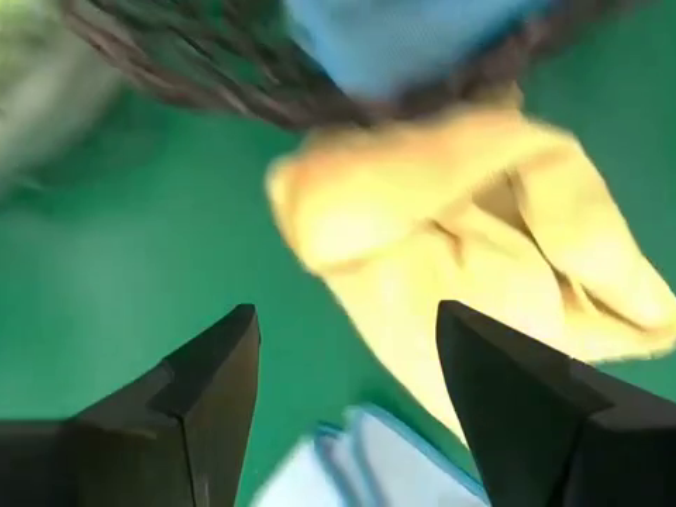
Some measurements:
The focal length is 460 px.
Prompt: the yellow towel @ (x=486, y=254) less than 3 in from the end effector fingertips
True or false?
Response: false

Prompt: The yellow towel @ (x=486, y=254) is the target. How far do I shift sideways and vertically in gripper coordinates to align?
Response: right: 3.1 in / down: 0.9 in

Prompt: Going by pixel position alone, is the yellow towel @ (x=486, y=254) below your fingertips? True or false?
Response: false

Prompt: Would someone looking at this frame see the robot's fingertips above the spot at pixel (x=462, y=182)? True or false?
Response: false

